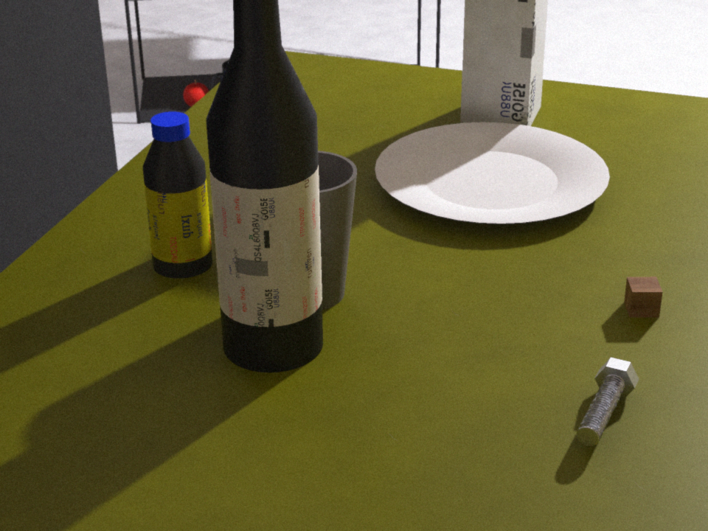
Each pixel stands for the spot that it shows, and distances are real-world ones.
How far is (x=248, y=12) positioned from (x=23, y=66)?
2.300ft

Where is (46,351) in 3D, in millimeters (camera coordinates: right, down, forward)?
(-233, 65, 943)

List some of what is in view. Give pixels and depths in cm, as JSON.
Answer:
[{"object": "plate", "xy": [492, 172], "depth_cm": 119.3}, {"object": "bottle", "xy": [176, 200], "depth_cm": 99.9}]

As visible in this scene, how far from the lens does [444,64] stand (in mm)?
3211

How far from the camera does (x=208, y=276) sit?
103.7 centimetres

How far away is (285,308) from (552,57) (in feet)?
8.18

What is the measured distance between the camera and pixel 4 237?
1.45 meters

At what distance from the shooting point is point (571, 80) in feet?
10.20

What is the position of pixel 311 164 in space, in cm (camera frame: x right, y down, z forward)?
(-2.9, -6.9, 85.4)

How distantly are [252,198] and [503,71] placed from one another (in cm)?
48.9

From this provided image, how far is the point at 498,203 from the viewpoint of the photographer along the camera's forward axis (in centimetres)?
113.7

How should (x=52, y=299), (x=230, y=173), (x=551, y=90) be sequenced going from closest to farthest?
(x=230, y=173), (x=52, y=299), (x=551, y=90)

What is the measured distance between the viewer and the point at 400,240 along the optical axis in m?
1.09

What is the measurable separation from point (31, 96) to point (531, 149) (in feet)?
1.97

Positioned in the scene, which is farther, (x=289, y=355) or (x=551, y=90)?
(x=551, y=90)

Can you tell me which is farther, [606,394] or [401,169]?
[401,169]

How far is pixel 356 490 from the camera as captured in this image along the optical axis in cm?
80.0

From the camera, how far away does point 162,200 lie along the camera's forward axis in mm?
1000
